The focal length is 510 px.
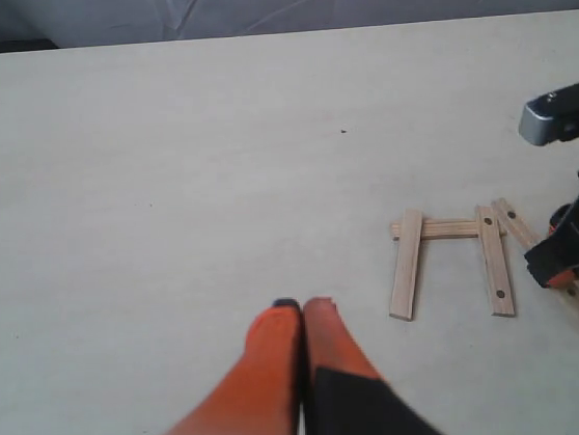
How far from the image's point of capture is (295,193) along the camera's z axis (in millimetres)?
504

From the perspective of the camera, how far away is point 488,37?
708mm

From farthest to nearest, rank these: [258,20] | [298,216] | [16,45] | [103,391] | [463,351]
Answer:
[16,45] > [258,20] > [298,216] > [463,351] > [103,391]

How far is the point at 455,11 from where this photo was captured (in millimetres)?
862

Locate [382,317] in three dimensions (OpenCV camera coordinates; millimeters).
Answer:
(78, 83, 429)

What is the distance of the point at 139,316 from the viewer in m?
0.414

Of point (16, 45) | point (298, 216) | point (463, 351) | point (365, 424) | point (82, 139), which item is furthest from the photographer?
point (16, 45)

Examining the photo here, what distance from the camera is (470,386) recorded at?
1.303 ft

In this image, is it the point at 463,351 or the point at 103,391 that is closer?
the point at 103,391

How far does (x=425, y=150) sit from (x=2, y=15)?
706 millimetres

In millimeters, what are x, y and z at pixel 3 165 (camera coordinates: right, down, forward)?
(-274, -50, 498)

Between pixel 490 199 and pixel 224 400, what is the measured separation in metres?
0.494

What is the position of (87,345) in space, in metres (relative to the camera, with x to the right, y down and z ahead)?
(-0.153, 0.097, 0.397)

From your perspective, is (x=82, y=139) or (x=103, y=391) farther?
(x=82, y=139)

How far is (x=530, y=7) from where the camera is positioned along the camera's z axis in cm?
88.4

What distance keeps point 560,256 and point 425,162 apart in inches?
8.13

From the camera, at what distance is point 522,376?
405 millimetres

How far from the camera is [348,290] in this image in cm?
44.2

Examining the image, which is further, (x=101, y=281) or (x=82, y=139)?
(x=82, y=139)

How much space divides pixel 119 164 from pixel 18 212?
0.099m

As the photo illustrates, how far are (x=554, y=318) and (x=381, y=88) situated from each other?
323 millimetres

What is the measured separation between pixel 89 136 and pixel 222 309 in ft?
0.801

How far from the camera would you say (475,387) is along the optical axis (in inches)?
15.63
